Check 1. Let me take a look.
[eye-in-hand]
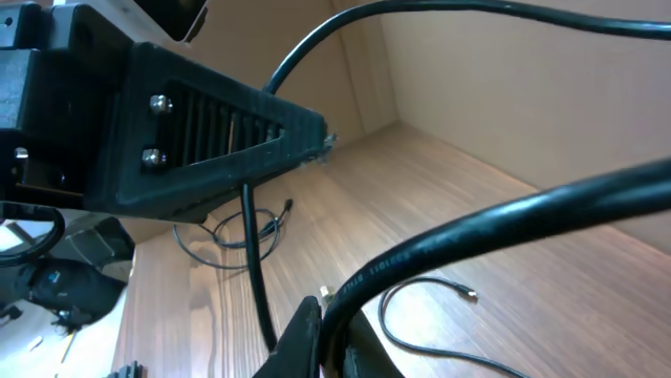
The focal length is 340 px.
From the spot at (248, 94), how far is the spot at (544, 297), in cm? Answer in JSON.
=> {"value_cm": 47.7}
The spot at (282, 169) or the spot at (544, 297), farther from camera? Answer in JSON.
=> {"value": "spot at (544, 297)"}
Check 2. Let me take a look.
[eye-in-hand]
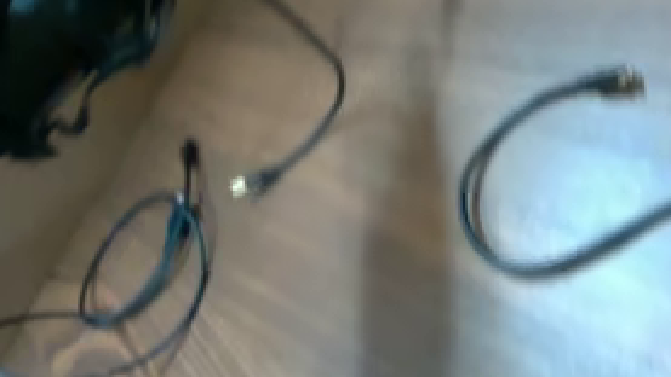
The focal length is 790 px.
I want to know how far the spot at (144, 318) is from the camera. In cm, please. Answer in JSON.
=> {"value_cm": 71.9}
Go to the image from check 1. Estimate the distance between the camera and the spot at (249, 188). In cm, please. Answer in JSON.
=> {"value_cm": 13.5}
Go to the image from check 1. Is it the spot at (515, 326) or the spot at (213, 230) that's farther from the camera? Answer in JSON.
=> {"value": "spot at (213, 230)"}
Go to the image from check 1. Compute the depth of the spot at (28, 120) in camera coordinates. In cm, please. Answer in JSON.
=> {"value_cm": 10.4}
